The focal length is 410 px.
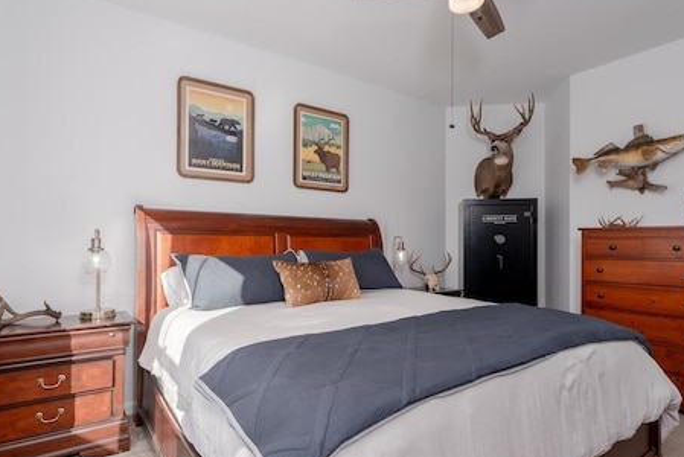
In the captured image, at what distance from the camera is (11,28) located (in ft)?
8.23

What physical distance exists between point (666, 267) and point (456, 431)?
2654mm

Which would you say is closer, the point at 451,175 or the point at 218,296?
the point at 218,296

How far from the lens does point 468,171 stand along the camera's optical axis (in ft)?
15.5

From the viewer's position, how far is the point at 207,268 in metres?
2.49

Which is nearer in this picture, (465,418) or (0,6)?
(465,418)

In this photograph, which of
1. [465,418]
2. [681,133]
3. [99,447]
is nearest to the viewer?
[465,418]

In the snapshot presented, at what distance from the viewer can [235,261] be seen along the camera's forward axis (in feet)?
8.78

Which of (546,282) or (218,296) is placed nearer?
(218,296)

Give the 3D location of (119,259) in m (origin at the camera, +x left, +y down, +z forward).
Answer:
(1.50, 0.22, 2.76)

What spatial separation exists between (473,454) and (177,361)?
1.37m

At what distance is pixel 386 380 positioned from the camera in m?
1.14

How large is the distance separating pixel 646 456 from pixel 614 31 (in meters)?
2.92

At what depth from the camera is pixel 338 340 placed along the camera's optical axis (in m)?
1.52

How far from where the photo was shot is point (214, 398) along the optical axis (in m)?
1.29

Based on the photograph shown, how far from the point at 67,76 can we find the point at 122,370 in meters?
1.87

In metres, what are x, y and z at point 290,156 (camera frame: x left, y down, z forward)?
(0.45, -0.62, 3.59)

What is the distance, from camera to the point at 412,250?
14.6 feet

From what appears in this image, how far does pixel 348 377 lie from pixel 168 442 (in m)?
1.32

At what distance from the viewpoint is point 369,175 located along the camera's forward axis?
4.14m

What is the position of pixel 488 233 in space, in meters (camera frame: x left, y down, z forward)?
(-1.56, 0.07, 4.30)

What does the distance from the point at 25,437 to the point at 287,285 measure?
1.52 metres

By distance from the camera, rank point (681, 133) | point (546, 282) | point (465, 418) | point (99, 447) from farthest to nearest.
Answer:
point (546, 282), point (681, 133), point (99, 447), point (465, 418)
